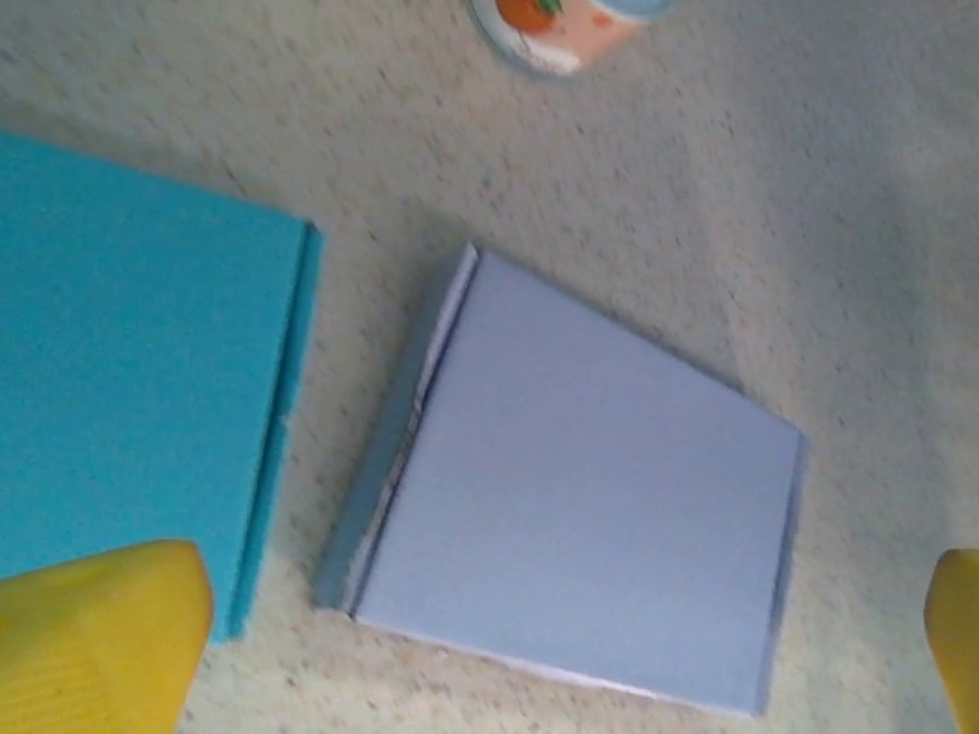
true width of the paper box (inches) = 5.3
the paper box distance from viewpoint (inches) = 10.6
